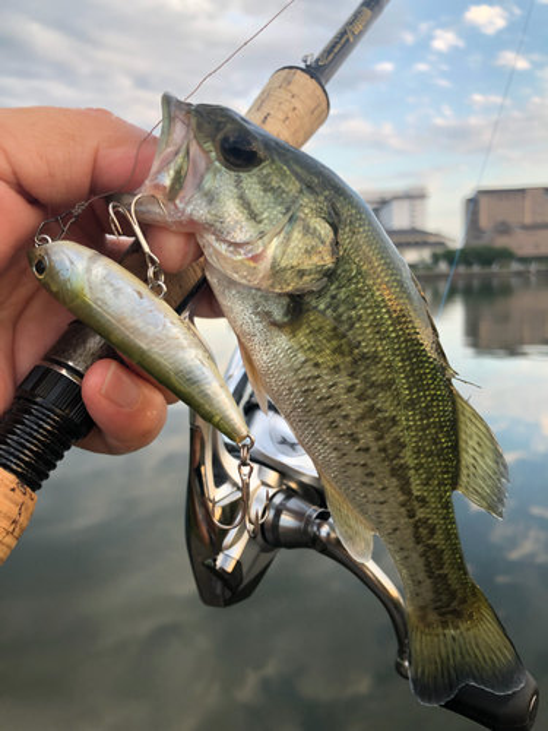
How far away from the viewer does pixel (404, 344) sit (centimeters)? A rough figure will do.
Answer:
13
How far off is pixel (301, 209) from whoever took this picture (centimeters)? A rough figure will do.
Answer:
13
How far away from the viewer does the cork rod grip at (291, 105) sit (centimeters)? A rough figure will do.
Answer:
19
